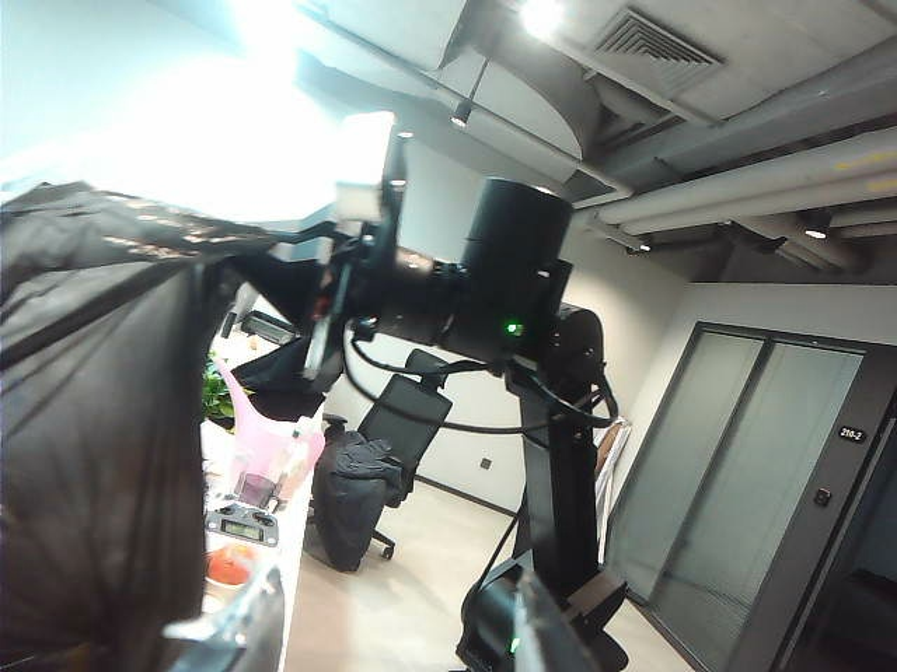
| the black garbage bag seen at (119, 286) distance along gripper axis (millimetres) | 218 |
| sideways move to the black garbage bag seen at (119, 286) (millimetres) | 158 to the left |
